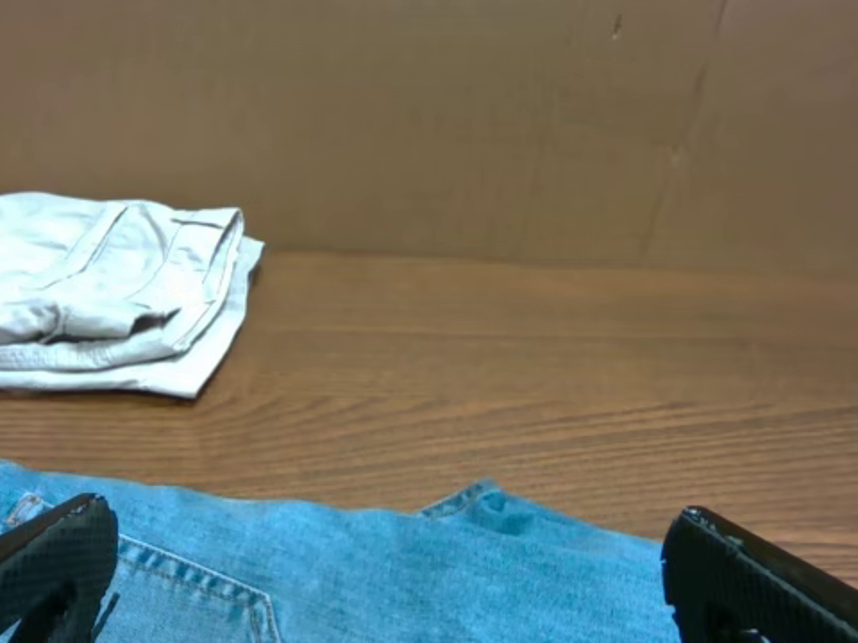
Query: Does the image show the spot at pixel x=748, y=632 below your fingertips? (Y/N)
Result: Y
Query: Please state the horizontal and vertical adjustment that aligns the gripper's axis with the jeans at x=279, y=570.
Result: left: 55 millimetres, down: 157 millimetres
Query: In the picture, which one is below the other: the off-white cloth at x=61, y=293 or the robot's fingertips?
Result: the robot's fingertips
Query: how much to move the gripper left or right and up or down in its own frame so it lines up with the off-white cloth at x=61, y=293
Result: left: 238 millimetres, down: 90 millimetres
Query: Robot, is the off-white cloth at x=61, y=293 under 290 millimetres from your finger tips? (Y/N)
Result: N
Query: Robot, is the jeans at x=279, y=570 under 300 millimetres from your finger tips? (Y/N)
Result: Y
